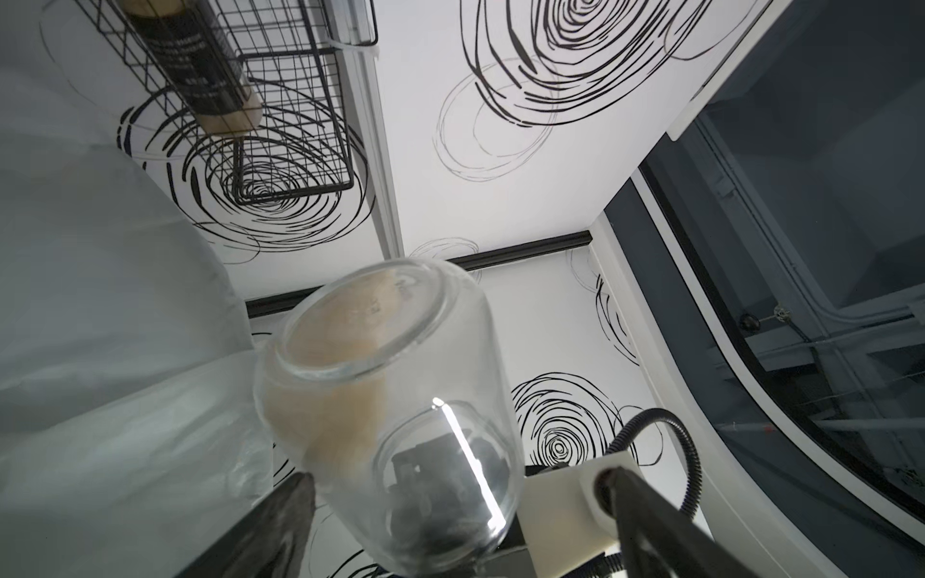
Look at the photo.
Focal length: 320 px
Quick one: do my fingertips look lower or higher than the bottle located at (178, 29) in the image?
lower

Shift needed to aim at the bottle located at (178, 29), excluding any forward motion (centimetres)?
13.5cm left; 12.4cm up

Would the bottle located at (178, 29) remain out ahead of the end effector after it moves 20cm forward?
no

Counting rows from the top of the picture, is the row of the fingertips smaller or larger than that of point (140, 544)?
smaller

